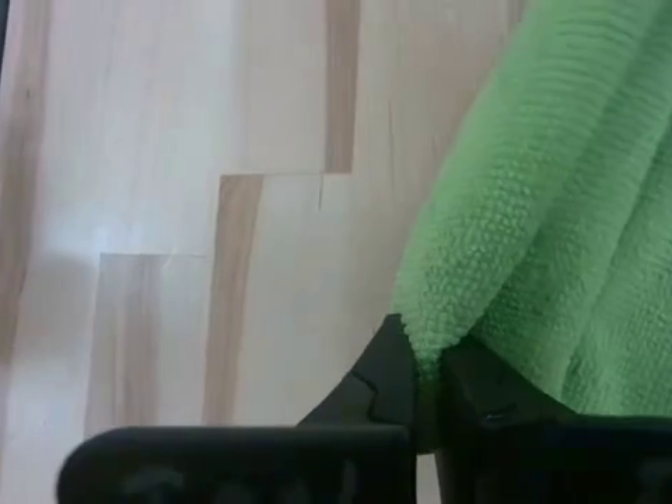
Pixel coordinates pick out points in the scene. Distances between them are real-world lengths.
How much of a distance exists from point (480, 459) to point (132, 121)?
15.4cm

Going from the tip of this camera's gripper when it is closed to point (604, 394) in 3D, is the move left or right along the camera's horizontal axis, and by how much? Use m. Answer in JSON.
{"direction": "right", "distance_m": 0.053}

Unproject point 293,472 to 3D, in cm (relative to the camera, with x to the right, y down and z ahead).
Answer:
(-0.3, 1.7, 3.6)

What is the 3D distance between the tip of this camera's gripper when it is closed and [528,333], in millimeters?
31

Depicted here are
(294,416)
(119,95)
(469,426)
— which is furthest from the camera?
(119,95)

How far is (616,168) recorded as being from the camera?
0.11m

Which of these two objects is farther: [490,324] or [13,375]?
[13,375]

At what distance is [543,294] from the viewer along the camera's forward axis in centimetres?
11.1

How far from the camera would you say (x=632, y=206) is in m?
0.11

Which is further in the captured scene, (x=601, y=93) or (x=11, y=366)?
(x=11, y=366)

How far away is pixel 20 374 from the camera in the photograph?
168mm

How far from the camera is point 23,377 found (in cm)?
16.8

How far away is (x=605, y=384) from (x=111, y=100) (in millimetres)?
181

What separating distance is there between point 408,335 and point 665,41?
0.10m

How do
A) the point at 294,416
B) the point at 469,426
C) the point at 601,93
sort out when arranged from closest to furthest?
the point at 469,426
the point at 601,93
the point at 294,416

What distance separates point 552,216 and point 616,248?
0.071 feet

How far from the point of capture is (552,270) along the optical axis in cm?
11.1

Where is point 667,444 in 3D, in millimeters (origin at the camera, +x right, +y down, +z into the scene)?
(26, 15, 33)

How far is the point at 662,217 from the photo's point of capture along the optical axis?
4.43 inches

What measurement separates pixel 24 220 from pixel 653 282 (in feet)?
0.68

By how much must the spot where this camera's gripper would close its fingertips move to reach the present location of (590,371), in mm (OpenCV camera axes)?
(49, 13, 7)

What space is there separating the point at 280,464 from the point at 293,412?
10.5cm

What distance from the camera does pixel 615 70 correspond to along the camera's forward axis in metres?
0.10

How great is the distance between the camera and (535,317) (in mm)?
111

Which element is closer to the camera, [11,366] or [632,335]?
[632,335]

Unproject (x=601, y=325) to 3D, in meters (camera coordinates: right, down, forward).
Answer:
(0.070, 0.019, 0.116)

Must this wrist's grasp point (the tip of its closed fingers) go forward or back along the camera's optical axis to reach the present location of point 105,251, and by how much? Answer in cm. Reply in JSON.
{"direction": "forward", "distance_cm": 5.2}
